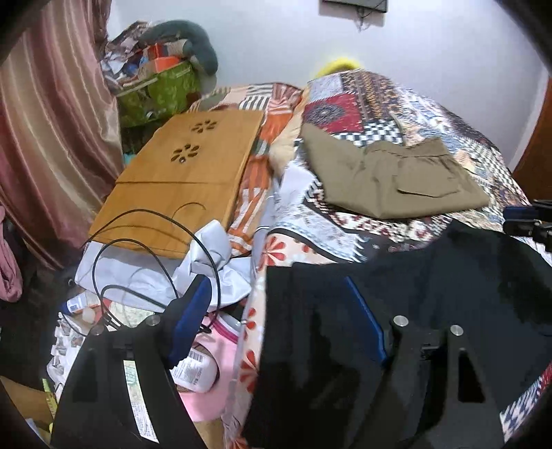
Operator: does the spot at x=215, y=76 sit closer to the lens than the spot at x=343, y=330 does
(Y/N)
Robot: N.
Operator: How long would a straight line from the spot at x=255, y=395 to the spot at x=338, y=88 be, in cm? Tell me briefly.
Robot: About 73.2 centimeters.
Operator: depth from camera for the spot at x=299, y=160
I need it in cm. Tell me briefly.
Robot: Close to 32.9 centimeters.
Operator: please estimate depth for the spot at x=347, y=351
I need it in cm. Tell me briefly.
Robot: I'd say 14.2 centimeters.
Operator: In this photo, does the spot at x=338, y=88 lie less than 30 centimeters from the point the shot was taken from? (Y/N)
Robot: N.
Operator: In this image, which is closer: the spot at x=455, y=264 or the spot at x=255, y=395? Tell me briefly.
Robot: The spot at x=255, y=395.
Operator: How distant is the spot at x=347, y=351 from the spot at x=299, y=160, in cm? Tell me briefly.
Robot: Just about 27.7 centimeters.
